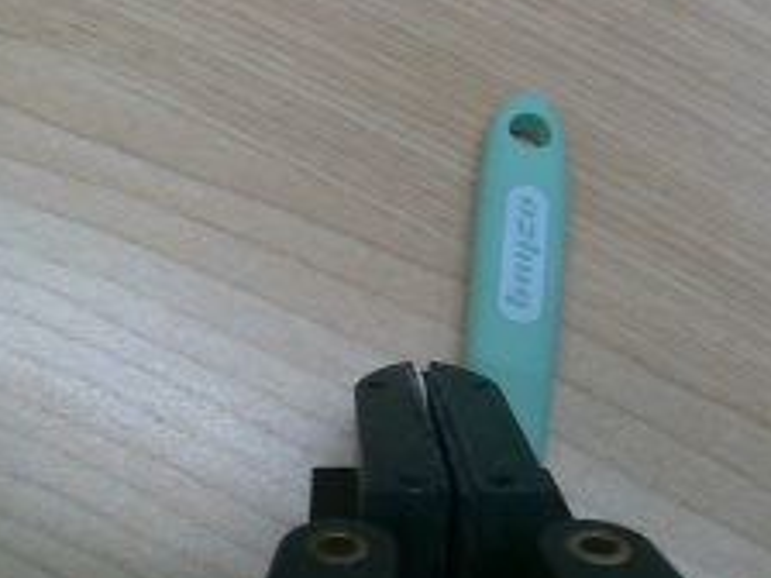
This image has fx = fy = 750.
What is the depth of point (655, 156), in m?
0.137
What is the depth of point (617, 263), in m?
0.130
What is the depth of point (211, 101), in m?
0.132
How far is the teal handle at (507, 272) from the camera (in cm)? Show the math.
Physical size ≈ 1.5 cm
Opposite edges: (474, 270), (563, 277)
Size in the image = √((563 − 474)² + (277 − 270)²) = 89 px
Distance = focal length × physical size ÷ size in the image = 750 × 1.5 ÷ 89 = 12.6 cm
